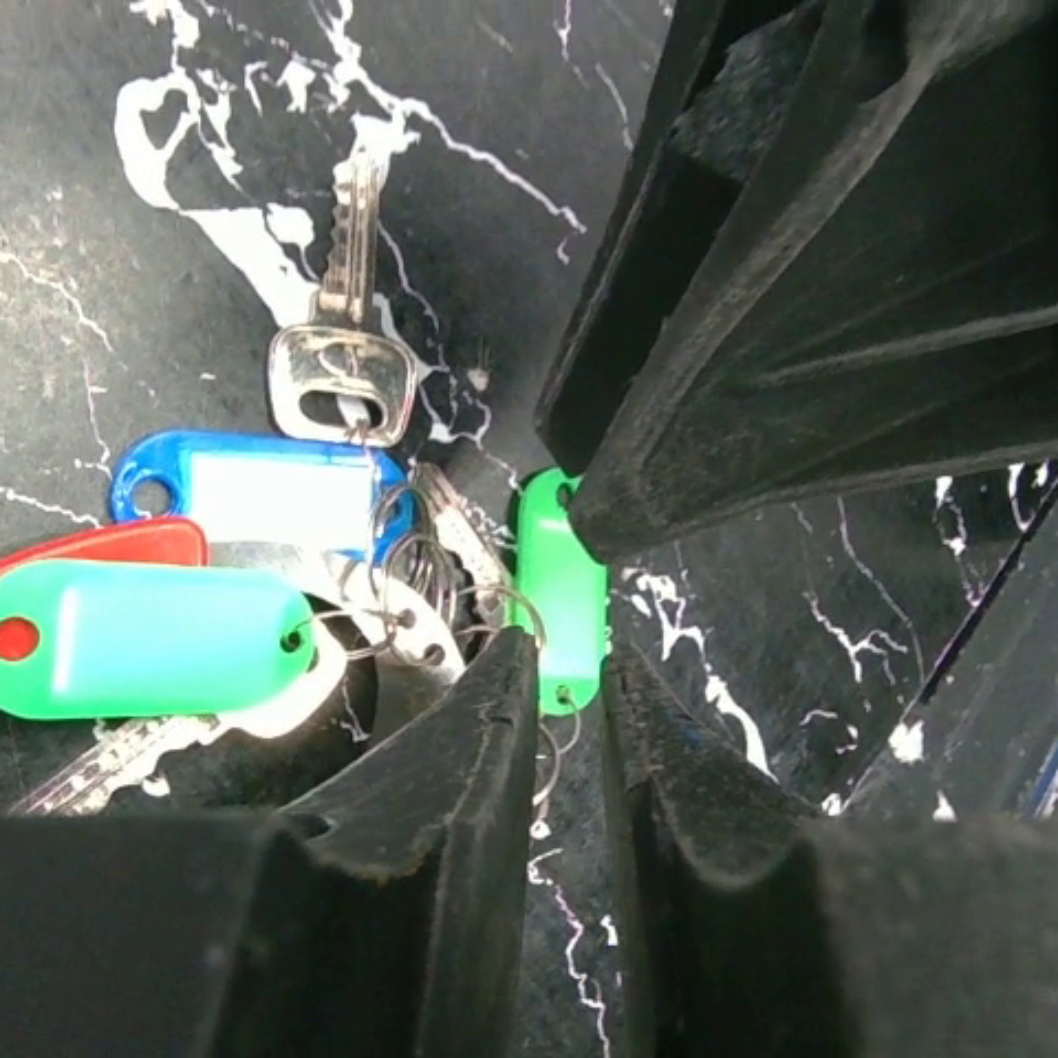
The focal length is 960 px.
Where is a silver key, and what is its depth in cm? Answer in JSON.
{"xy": [333, 358], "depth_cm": 16.4}
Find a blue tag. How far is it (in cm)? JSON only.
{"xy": [270, 490], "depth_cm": 15.5}
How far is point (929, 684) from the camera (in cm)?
27.6
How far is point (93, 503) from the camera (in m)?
0.143
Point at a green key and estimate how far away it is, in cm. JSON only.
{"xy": [100, 640], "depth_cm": 13.2}
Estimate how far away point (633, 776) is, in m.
0.088
